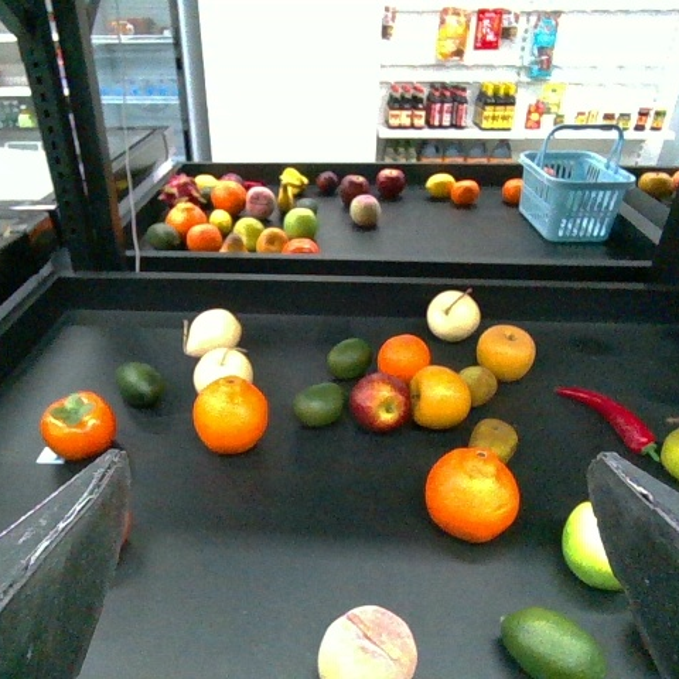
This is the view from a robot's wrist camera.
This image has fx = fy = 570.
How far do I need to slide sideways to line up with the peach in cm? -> 4.0 cm right.
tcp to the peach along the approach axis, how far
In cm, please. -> Approx. 19.8 cm.
